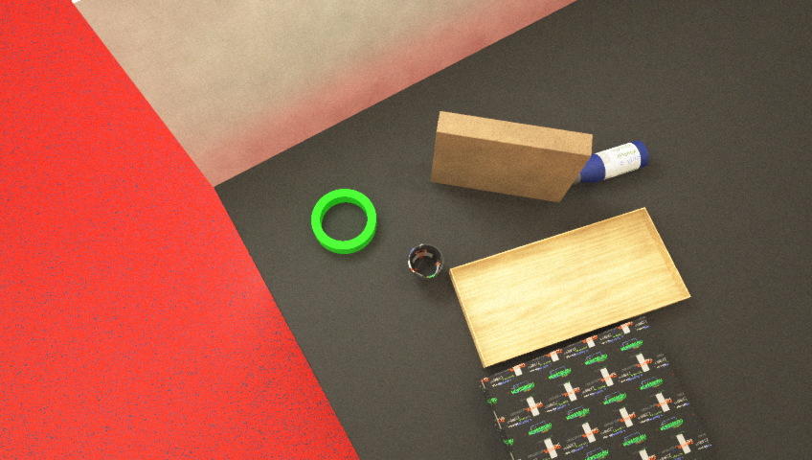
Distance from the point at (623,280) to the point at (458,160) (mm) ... 322
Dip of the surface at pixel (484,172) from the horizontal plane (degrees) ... 90
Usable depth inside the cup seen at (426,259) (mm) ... 42
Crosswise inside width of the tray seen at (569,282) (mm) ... 151
